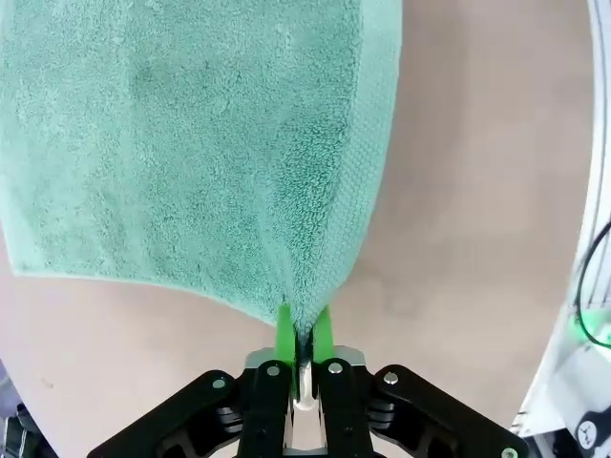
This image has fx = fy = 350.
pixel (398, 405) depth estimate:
4 inches
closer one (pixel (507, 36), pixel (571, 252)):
pixel (507, 36)
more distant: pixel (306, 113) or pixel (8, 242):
pixel (8, 242)
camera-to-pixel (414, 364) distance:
9 inches
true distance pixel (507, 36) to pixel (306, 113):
5 inches
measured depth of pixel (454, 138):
7 inches
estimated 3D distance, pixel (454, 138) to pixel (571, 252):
5 inches
